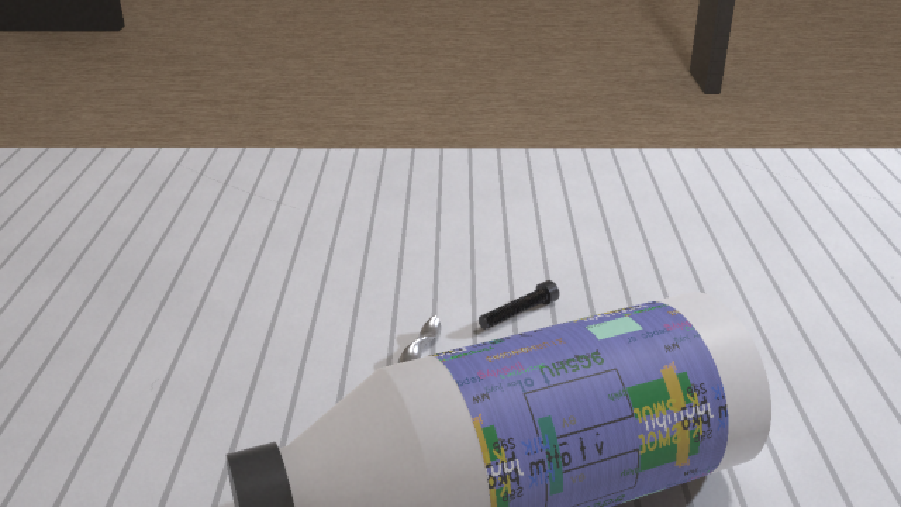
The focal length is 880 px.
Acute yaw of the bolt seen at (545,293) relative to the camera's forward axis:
52 degrees
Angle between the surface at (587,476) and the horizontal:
81 degrees
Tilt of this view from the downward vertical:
60 degrees
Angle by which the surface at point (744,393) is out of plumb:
30 degrees
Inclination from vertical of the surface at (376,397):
64 degrees
